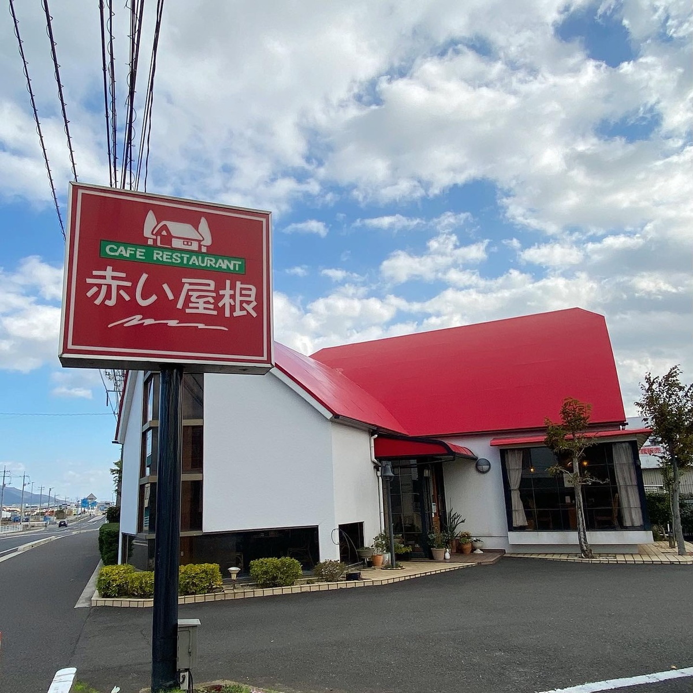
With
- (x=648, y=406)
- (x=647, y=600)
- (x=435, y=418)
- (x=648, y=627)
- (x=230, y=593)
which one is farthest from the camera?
(x=435, y=418)

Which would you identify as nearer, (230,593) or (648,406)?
(230,593)

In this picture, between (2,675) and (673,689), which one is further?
(2,675)

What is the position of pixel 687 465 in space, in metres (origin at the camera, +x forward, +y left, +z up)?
(14.63, -8.77, -3.05)

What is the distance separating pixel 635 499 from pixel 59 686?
1369cm

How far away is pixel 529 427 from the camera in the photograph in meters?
16.9

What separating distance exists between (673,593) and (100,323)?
9.83 m

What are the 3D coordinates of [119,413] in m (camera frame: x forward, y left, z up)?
(19.48, 7.77, -2.29)

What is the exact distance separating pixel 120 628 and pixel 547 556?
10978 mm

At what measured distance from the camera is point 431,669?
19.5 ft

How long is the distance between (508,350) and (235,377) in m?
11.0

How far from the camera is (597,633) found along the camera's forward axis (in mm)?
7078

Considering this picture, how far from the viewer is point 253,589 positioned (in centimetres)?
1112

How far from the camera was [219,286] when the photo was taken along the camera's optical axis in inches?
247

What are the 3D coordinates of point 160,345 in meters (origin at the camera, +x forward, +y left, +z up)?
(5.81, 1.90, 0.01)

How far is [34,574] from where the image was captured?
1700cm

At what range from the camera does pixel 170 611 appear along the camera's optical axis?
5316 millimetres

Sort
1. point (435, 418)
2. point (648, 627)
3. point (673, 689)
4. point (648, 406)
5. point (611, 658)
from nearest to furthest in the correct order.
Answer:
point (673, 689) → point (611, 658) → point (648, 627) → point (648, 406) → point (435, 418)

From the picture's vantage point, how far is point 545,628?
743 centimetres

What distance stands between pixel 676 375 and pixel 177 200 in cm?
1373

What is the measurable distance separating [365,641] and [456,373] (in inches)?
548

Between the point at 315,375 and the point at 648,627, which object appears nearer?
the point at 648,627

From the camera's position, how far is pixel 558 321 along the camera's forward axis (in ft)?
68.4
